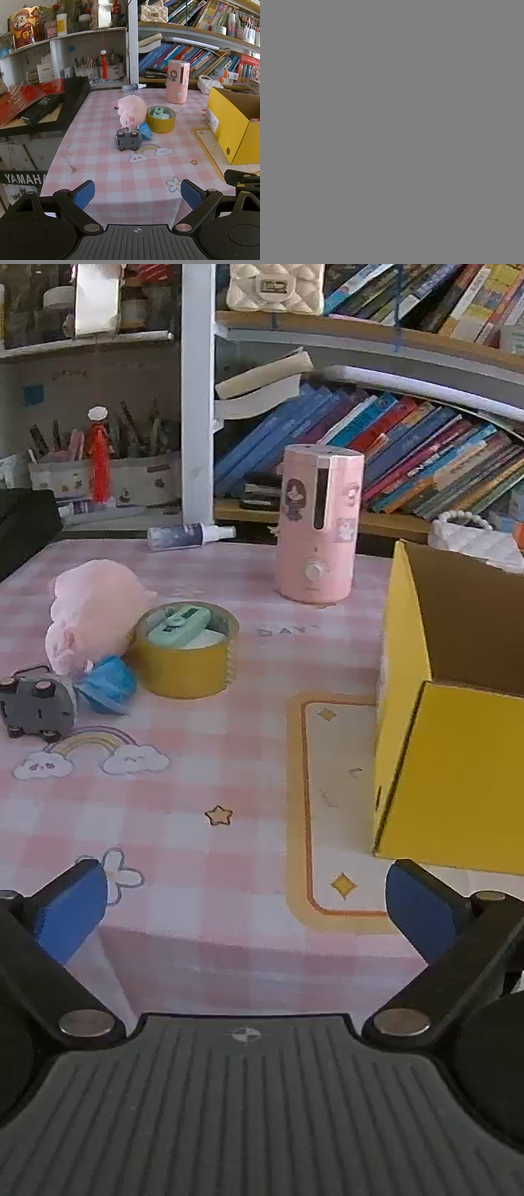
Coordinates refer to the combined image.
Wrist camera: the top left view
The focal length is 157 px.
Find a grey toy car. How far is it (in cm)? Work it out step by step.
Location: (128, 140)
Endpoints: (114, 139), (142, 139)
Size in pixels = 142 - 114 = 28 px
Real size: about 6.1 cm
Distance = focal length * real size / size in pixels = 157 * 6.1 / 28 = 34.2 cm
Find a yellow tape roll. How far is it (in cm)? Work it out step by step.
Location: (161, 119)
Endpoints: (146, 117), (175, 121)
Size in pixels = sqrt((175 - 146)^2 + (121 - 117)^2) = 29 px
Real size: about 7.8 cm
Distance = focal length * real size / size in pixels = 157 * 7.8 / 29 = 42.2 cm
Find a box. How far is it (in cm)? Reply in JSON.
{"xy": [248, 133], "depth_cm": 26.2}
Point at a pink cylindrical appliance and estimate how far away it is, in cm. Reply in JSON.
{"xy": [177, 81], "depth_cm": 52.2}
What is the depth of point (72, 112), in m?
0.499
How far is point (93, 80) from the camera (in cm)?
76.1
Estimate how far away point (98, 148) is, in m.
0.368
